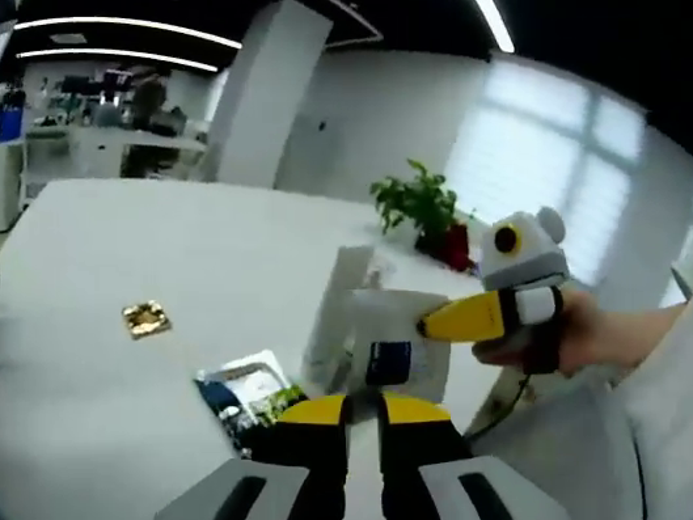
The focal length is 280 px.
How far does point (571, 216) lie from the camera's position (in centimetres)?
173.3

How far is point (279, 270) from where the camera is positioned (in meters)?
0.59

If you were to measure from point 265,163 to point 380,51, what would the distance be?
2045 mm

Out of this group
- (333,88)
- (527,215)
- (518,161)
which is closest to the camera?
(527,215)

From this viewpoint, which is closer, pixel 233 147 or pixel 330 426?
pixel 330 426

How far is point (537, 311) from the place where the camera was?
142mm

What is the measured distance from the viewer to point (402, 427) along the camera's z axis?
72 millimetres

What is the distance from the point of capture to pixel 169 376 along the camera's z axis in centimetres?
25.3

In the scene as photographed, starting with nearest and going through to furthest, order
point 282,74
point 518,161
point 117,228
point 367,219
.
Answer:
point 117,228, point 367,219, point 518,161, point 282,74

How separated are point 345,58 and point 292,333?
3.97 metres

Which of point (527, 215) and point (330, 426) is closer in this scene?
point (330, 426)

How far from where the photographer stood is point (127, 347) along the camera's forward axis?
0.25m

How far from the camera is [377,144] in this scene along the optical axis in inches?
113.73

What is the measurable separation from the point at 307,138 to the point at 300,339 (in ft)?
11.95

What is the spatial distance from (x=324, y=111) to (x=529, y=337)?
3.79 metres

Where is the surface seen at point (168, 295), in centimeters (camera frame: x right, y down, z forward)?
(-28.5, 5.4, 37.5)

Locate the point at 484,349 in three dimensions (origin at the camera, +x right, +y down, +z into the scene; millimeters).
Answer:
(117, 75, 207)

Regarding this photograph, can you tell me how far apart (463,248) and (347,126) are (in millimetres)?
2588

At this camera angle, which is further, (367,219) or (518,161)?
(518,161)

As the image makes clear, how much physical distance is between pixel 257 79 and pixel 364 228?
2.29 metres

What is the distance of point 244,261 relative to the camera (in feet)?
1.86

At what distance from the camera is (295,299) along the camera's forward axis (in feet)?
1.66

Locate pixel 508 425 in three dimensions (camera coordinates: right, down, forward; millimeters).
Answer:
(212, 214, 269)
